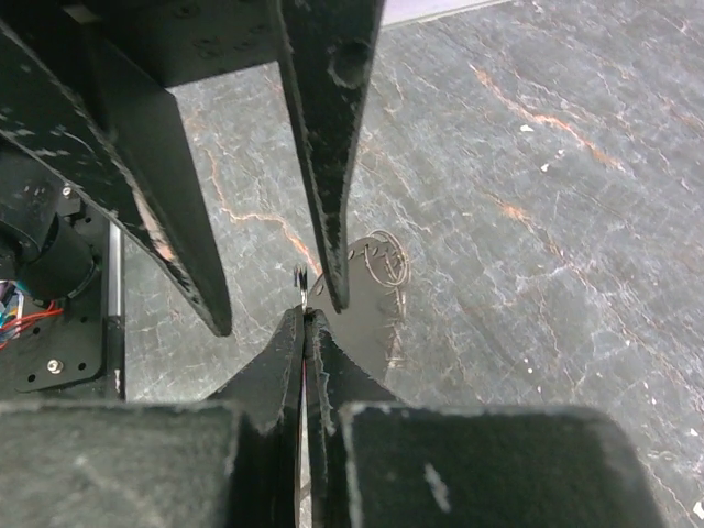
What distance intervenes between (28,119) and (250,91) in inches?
17.48

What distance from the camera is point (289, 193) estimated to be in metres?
0.428

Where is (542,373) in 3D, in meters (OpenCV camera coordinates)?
(0.131, 0.076, 0.341)

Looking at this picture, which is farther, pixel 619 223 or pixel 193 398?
pixel 619 223

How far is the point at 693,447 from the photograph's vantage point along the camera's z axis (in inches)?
12.42

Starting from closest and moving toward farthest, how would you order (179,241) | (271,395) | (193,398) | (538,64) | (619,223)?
1. (271,395)
2. (179,241)
3. (193,398)
4. (619,223)
5. (538,64)

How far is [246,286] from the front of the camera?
0.383 m

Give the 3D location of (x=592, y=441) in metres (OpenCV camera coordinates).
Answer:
(0.016, 0.012, 0.034)

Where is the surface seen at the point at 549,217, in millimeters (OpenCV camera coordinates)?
(160, -38, 403)

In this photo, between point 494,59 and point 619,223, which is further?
point 494,59

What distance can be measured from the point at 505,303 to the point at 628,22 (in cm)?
35.7

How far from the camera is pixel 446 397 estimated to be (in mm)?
335

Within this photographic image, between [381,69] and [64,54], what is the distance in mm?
456

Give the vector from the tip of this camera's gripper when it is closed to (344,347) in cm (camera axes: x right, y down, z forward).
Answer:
(0.9, 4.4, 20.5)

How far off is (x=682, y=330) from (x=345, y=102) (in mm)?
353

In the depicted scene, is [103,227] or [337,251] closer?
[337,251]

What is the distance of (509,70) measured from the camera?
48.9cm

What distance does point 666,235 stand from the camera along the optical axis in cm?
39.0

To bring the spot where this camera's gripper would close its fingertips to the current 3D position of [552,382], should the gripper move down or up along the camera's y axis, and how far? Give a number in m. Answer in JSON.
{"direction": "down", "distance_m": 0.064}

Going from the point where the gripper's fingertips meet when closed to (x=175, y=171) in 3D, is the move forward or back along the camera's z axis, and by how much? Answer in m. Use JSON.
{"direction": "back", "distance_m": 0.023}

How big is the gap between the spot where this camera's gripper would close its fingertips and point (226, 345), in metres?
0.230

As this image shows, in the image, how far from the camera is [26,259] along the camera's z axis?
0.990 feet

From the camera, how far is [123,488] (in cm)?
2.9

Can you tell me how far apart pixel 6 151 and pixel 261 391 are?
29.8cm

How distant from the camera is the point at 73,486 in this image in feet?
0.095

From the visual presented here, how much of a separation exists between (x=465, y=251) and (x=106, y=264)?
0.301m

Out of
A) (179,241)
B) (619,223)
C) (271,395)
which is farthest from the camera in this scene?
(619,223)
